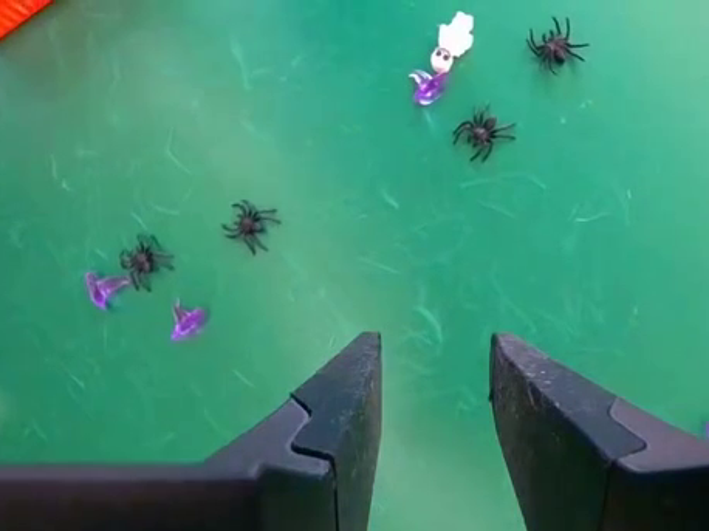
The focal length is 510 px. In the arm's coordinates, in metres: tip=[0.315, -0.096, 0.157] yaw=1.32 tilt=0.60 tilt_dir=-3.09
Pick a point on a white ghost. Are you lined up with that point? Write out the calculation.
White ghost: pixel (455, 37)
Where the gripper would land if lowered vertically: (479, 373)
Gap right in the picture ~ -0.007 m
Gap up in the picture ~ 0.188 m
Picture right, in the arm's axes = (cos(yaw), sin(yaw)) = (cos(1.32), sin(1.32)) = (0.248, 0.969)
Picture up, in the arm's axes = (-sin(yaw), cos(yaw)) = (-0.969, 0.248)
Move = gap right * picture right + gap up * picture up = -0.007 * (0.248, 0.969) + 0.188 * (-0.969, 0.248) = (-0.184, 0.040) m
Goal = tip + move = (0.315, -0.096) + (-0.184, 0.040) = (0.131, -0.056) m
Distance to move = sqrt((-0.184)**2 + 0.040**2) = 0.188 m
Lined up (within 0.02 m)? 0.188 >= 0.02, so no
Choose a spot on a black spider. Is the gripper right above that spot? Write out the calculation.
Black spider: pixel (480, 129)
Where the gripper would land if lowered vertically: (479, 373)
Gap right in the picture ~ 0.005 m
Gap up in the picture ~ 0.134 m
Picture right, in the arm's axes = (cos(yaw), sin(yaw)) = (cos(1.32), sin(1.32)) = (0.248, 0.969)
Picture up, in the arm's axes = (-sin(yaw), cos(yaw)) = (-0.969, 0.248)
Move = gap right * picture right + gap up * picture up = 0.005 * (0.248, 0.969) + 0.134 * (-0.969, 0.248) = (-0.129, 0.038) m
Goal = tip + move = (0.315, -0.096) + (-0.129, 0.038) = (0.186, -0.058) m
Distance to move = sqrt((-0.129)**2 + 0.038**2) = 0.134 m
Lined up (within 0.02 m)? 0.134 >= 0.02, so no
